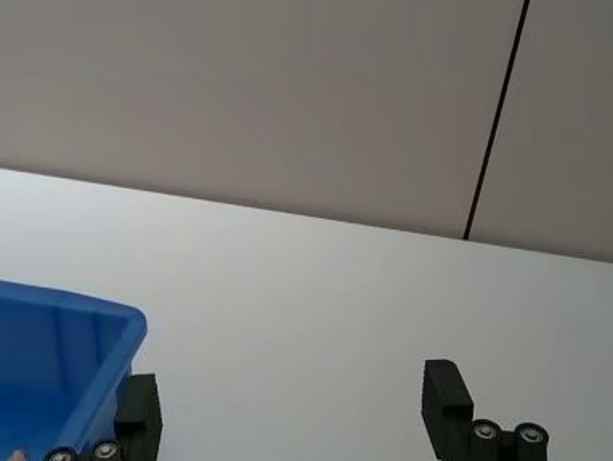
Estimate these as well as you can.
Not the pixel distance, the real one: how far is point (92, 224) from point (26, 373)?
19.3 centimeters.

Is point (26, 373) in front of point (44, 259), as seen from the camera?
Yes.

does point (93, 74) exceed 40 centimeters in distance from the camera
Yes.

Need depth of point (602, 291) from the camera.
52.1 centimeters.

